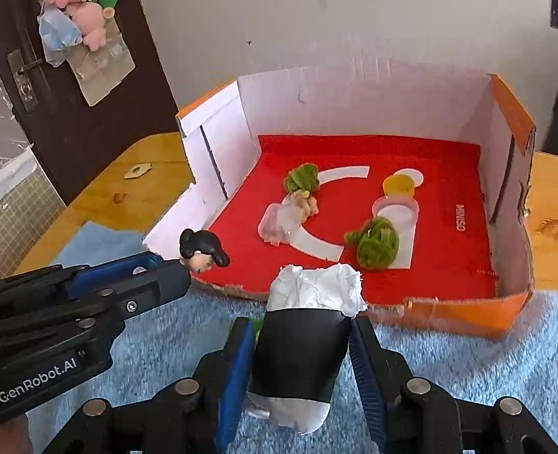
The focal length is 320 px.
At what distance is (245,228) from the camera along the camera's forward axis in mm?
294

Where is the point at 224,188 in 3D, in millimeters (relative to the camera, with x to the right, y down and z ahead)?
(-59, -42, 333)

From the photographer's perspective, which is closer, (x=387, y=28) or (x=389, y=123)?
(x=389, y=123)

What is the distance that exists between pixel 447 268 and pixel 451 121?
0.152 metres

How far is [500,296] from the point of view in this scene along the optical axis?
166 millimetres

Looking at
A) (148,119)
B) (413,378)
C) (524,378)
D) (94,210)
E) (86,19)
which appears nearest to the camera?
(413,378)

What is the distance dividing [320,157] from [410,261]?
0.174 metres

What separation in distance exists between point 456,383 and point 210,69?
154.1cm

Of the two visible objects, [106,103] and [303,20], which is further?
[106,103]

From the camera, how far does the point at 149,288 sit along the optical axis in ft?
0.439

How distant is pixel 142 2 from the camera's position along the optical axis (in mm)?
1169

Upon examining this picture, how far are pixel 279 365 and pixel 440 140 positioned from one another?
27.7 cm

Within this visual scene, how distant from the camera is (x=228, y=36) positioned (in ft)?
3.944

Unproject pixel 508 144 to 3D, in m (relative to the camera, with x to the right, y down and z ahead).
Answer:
(0.171, -0.065, 0.186)

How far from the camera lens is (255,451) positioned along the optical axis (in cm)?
15.1

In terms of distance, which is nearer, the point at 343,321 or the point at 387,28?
the point at 343,321

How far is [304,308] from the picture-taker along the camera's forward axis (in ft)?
0.351

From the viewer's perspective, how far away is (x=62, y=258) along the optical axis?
349 mm

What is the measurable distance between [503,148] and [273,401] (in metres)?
0.244

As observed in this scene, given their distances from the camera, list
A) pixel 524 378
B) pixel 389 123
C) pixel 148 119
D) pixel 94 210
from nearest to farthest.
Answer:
pixel 524 378 → pixel 389 123 → pixel 94 210 → pixel 148 119

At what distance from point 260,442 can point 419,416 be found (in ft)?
0.440

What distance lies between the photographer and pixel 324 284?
0.361ft

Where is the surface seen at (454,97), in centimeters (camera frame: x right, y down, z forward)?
(16.1, -12.4, 24.5)
